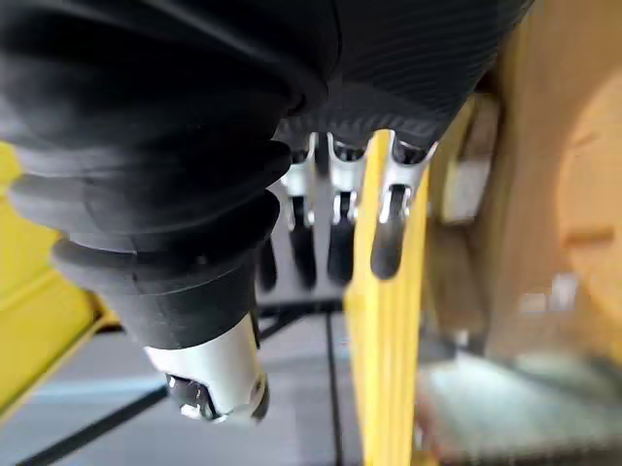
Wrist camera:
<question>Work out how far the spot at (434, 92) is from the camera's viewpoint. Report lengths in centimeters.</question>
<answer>7.2 cm</answer>
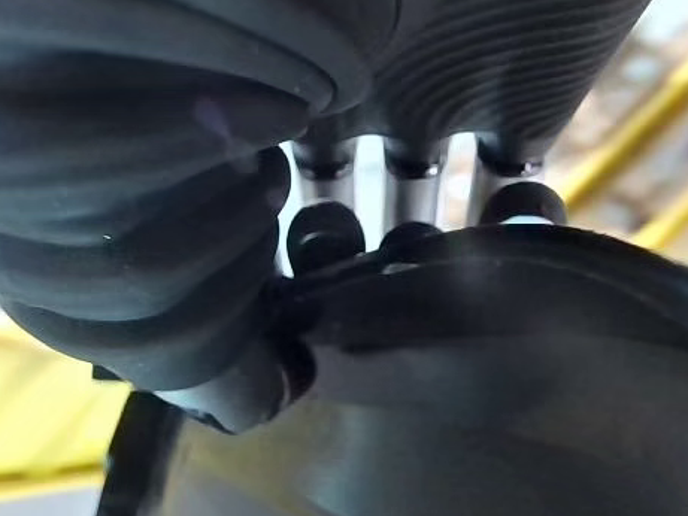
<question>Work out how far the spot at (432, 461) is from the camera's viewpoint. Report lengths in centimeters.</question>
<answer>8.9 cm</answer>
